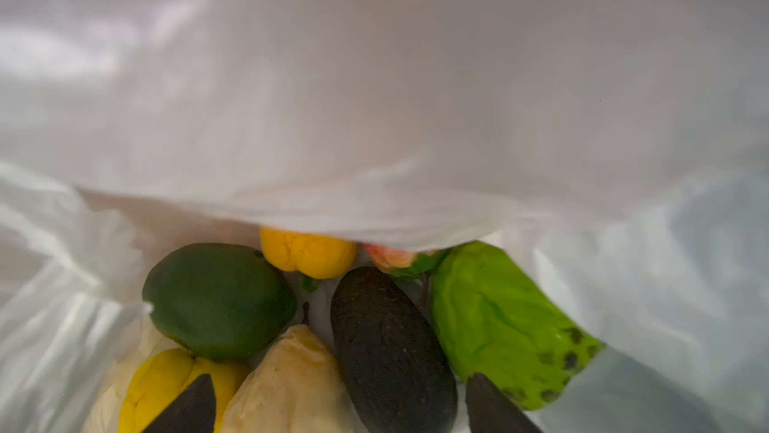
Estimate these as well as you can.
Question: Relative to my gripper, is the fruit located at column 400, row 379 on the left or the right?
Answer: right

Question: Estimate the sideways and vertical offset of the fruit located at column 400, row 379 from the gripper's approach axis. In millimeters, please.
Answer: right 26 and down 35

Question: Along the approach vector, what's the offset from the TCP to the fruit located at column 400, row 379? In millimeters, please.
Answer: 31

